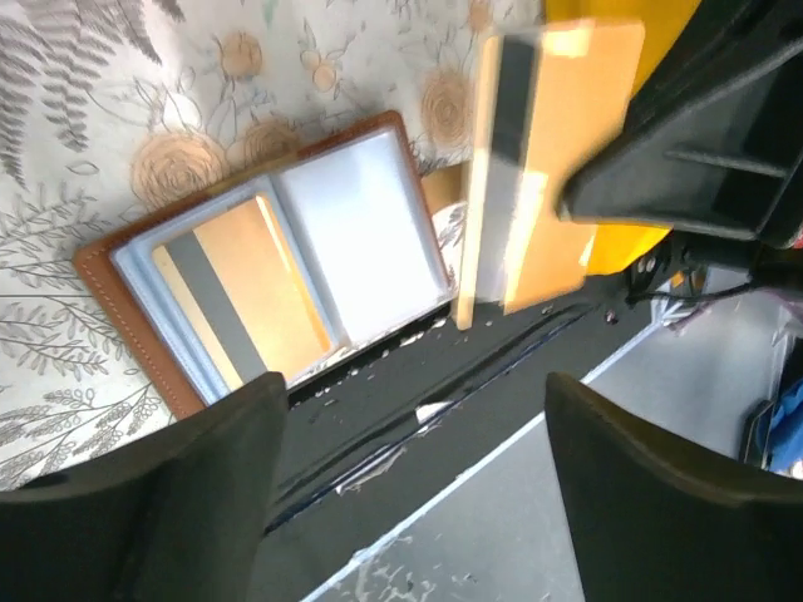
Input: In the camera image, which way should you not move to go from the wallet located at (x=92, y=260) toward the tan credit card located at (x=228, y=269), right or left?
Output: left
Input: Is the tan credit card located at (x=228, y=269) neither right of the centre nor in the exact middle of the photo?
Output: yes
Input: If the wallet gets towed away from the middle of the image, which side goes last, right or left?
Output: right
